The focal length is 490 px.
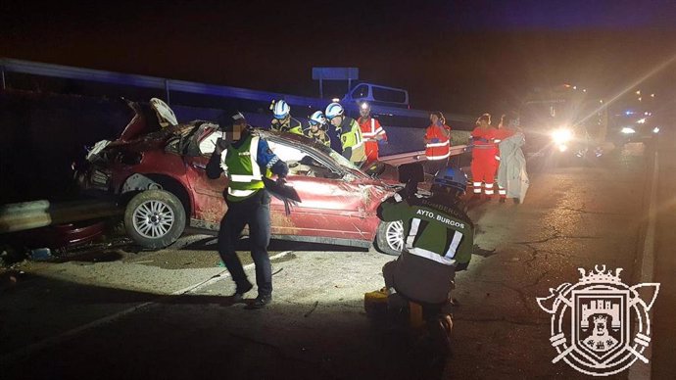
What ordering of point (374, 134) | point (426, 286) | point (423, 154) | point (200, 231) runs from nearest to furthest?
point (426, 286), point (200, 231), point (374, 134), point (423, 154)

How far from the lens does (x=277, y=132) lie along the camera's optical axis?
658cm

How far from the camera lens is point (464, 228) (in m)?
3.52

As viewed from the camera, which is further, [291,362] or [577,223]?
[577,223]

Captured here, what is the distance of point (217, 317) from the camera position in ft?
14.3

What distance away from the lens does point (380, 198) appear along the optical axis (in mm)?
6352

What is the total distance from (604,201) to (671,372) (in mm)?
7765

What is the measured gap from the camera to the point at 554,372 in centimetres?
355

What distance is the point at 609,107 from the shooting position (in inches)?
936

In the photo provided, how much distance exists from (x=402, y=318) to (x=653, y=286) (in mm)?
3295

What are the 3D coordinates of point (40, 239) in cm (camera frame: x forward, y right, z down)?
(625, -378, 63)

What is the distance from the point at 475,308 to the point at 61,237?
5220 mm

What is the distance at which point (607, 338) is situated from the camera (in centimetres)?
411

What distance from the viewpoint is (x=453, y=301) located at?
4512 millimetres

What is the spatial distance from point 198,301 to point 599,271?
4.64m

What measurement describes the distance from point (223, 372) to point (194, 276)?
90.8 inches

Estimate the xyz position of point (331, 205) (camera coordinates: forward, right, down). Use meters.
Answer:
(6.31, -0.08, 0.19)

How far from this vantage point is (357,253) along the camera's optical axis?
6586 mm

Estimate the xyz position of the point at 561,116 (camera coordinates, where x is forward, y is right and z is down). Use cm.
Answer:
(1927, 877, -290)

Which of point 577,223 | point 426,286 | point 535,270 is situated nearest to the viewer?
point 426,286

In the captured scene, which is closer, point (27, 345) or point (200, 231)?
point (27, 345)

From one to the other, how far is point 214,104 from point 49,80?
6.42m

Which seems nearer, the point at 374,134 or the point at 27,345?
the point at 27,345
